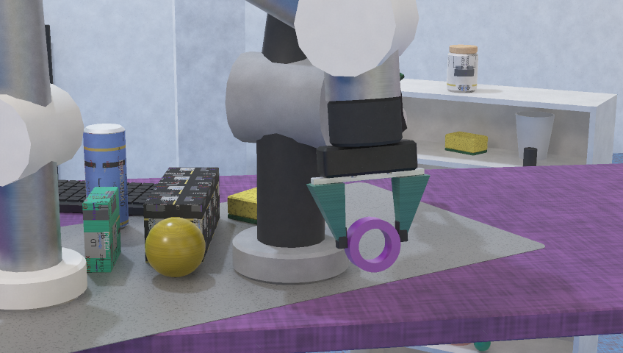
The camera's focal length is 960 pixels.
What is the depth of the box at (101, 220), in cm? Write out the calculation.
Real size ≈ 10.3 cm
Edges: (100, 186), (103, 272)
Size in pixels = √((103 − 100)² + (272 − 186)²) = 86 px
Distance from the camera = focal length × real size ÷ size in pixels = 960 × 10.3 ÷ 86 = 115.0 cm
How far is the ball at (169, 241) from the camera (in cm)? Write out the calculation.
Real size ≈ 6.5 cm
Edges: (154, 225), (196, 268)
Size in pixels = √((196 − 154)² + (268 − 225)²) = 60 px
Distance from the camera = focal length × real size ÷ size in pixels = 960 × 6.5 ÷ 60 = 104.0 cm
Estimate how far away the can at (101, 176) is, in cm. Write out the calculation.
Real size ≈ 5.2 cm
Edges: (85, 177), (126, 175)
Size in pixels = √((126 − 85)² + (177 − 175)²) = 41 px
Distance from the camera = focal length × real size ÷ size in pixels = 960 × 5.2 ÷ 41 = 121.8 cm
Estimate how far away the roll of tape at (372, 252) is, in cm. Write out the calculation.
Real size ≈ 5.0 cm
Edges: (372, 217), (372, 271)
Size in pixels = 271 − 217 = 54 px
Distance from the camera = focal length × real size ÷ size in pixels = 960 × 5.0 ÷ 54 = 88.9 cm
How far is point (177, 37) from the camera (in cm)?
332.8
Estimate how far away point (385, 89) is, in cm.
85.0
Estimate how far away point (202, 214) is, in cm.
111.3
